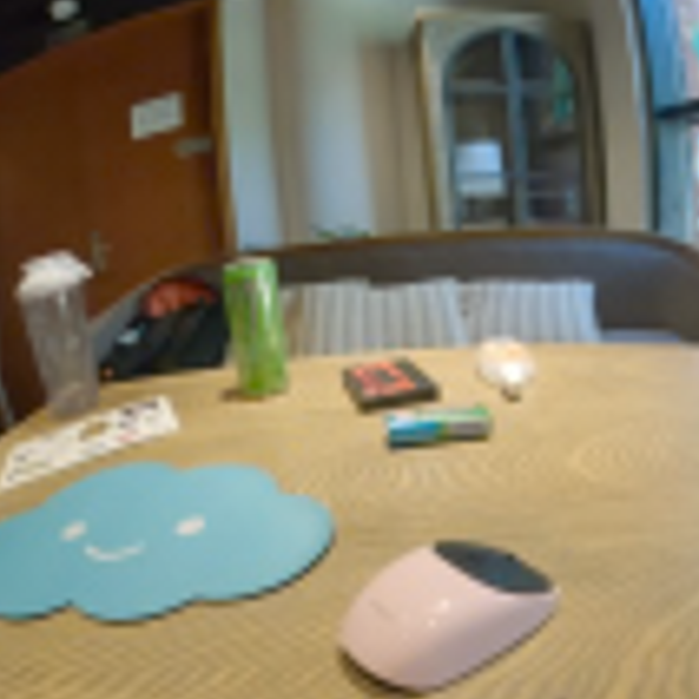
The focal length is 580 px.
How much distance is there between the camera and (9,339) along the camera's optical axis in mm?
3398

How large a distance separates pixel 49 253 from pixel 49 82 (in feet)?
4.000

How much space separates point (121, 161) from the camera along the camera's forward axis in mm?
3215

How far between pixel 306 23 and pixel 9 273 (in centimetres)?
235.8

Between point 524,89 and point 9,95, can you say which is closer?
point 524,89

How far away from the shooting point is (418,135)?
9.733 feet

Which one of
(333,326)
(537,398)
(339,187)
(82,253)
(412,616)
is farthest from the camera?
(82,253)

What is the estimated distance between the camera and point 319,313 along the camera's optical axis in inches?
59.81

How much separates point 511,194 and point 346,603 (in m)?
2.639

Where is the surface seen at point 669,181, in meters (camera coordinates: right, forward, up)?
(1.324, 2.160, 0.813)

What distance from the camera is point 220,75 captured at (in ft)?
9.815

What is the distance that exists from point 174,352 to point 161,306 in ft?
1.035

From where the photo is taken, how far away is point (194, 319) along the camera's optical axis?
1.669 m

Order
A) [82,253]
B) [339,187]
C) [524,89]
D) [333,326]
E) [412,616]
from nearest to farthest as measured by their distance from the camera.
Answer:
[412,616]
[333,326]
[524,89]
[339,187]
[82,253]

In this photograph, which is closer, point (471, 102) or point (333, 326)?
point (333, 326)

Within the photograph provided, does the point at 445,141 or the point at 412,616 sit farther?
the point at 445,141

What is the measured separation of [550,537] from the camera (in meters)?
0.310

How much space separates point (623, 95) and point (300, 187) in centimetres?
169.1

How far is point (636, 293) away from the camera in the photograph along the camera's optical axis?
149.7 cm

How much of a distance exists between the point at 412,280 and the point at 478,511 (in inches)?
54.93

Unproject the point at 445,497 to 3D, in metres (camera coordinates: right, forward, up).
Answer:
(0.064, 0.376, -0.099)

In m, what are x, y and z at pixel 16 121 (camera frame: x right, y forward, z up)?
(-2.242, 3.142, 1.692)

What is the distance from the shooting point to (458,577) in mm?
237
